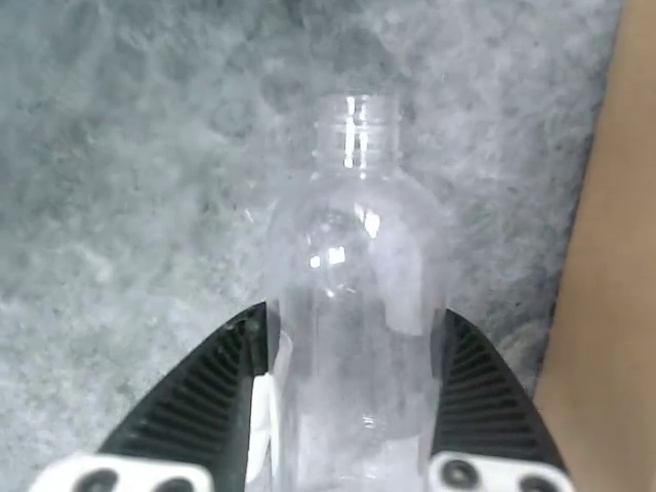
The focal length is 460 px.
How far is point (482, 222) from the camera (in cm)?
12.6
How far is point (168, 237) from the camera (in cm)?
12.3
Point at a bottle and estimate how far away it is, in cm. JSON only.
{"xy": [356, 282], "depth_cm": 11.9}
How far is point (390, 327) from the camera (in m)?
0.12
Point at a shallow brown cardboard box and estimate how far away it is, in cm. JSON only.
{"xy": [596, 399], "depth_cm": 11.5}
